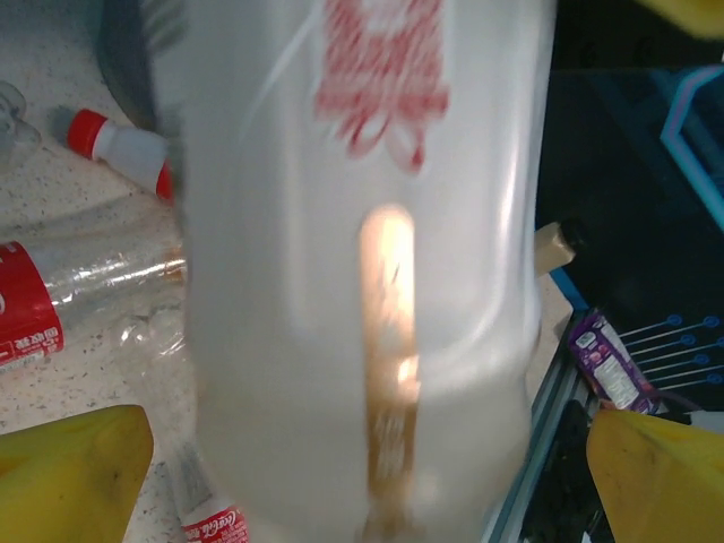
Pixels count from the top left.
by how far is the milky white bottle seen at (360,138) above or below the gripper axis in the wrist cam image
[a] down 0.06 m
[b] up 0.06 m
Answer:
b
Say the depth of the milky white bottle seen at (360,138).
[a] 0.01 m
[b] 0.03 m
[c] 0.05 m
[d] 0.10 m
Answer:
c
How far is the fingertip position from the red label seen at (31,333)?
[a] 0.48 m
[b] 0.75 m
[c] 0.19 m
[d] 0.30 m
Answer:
c
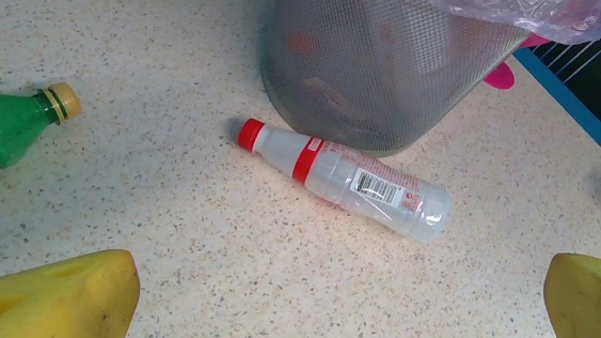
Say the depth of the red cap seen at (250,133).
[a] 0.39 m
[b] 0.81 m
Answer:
a
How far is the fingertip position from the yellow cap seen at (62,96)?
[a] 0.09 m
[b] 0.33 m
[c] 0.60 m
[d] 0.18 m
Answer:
b
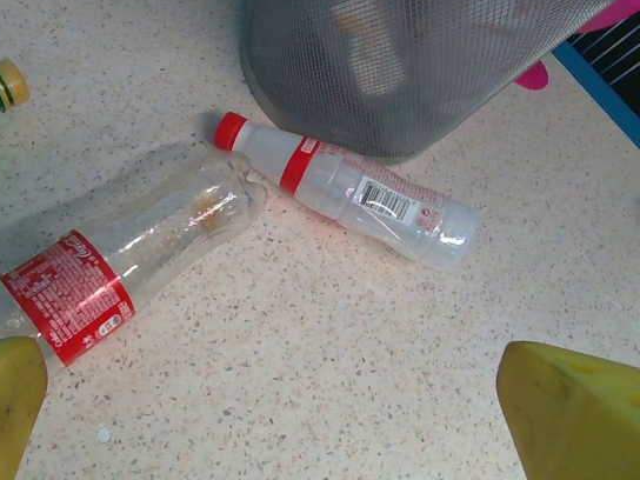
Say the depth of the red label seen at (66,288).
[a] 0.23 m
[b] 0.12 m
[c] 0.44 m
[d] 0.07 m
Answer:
a
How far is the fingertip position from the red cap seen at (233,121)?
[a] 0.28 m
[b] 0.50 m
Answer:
a
